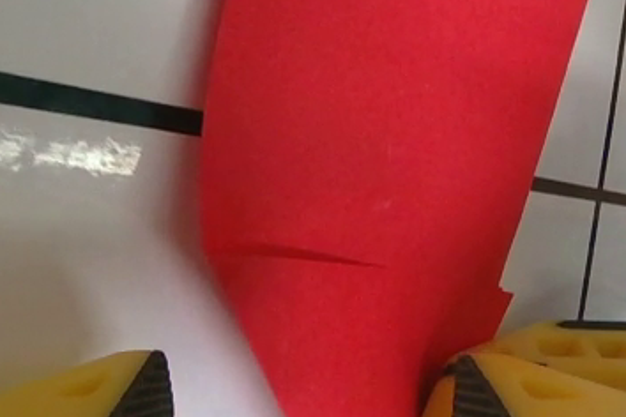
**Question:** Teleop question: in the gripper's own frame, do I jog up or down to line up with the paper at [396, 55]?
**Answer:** up

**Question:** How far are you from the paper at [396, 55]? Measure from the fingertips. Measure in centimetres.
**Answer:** around 6.4 centimetres

